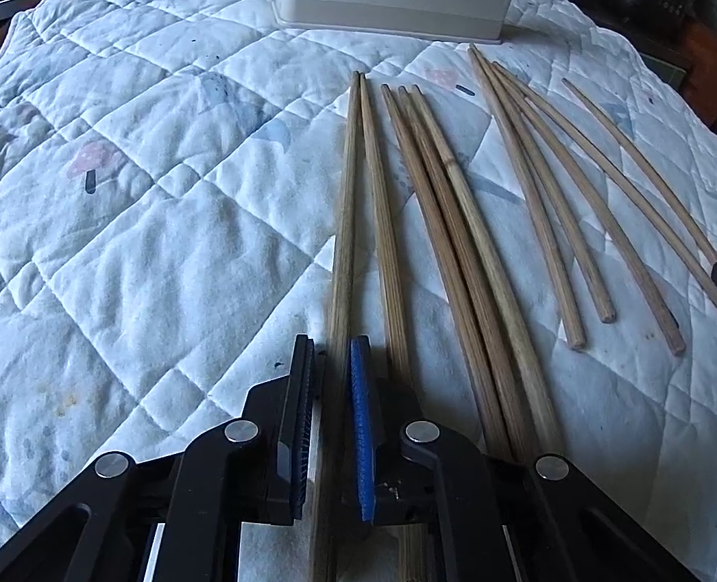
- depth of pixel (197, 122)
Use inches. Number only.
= 7.1
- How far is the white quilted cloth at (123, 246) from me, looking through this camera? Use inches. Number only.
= 5.4
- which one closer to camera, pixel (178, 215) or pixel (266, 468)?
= pixel (266, 468)
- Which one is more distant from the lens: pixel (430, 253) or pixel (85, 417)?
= pixel (430, 253)
